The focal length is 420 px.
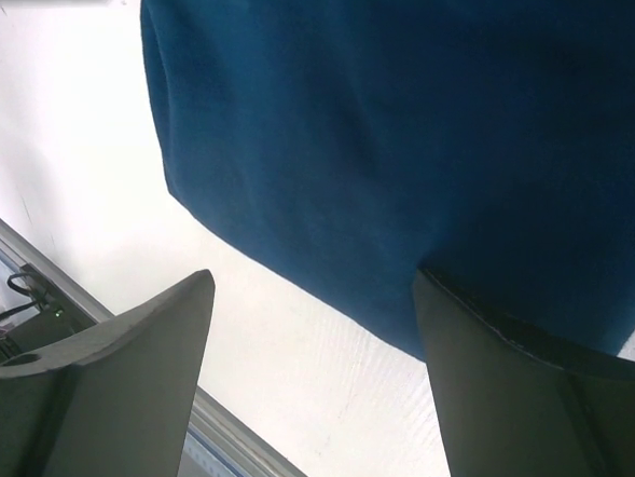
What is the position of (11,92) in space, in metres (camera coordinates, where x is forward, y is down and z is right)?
(0.321, -0.114, -0.238)

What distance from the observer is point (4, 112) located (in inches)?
13.65

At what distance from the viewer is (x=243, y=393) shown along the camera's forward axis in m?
0.329

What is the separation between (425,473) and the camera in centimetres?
23.7

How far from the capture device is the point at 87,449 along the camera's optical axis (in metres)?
0.069

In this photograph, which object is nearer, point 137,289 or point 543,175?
point 543,175

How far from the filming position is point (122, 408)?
8.1cm

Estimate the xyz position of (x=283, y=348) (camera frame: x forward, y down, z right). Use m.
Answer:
(0.262, 0.068, -0.022)

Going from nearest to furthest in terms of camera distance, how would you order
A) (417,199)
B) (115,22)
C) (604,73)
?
(604,73), (417,199), (115,22)

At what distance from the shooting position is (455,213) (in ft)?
0.425

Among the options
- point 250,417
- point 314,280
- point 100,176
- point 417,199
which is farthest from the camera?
point 250,417

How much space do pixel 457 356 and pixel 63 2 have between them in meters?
0.266

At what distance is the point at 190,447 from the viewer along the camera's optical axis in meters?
0.462

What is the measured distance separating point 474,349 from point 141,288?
0.311 meters

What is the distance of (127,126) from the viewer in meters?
0.246

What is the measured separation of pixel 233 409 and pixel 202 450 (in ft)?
0.411

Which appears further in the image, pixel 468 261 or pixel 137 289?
pixel 137 289

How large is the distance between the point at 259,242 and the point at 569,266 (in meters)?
0.124

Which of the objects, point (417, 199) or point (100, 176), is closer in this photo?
point (417, 199)

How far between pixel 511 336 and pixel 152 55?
0.175 m

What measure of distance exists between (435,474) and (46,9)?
34.4 cm

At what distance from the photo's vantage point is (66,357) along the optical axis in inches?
2.94

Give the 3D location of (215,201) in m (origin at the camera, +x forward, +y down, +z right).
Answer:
(0.200, -0.018, -0.049)
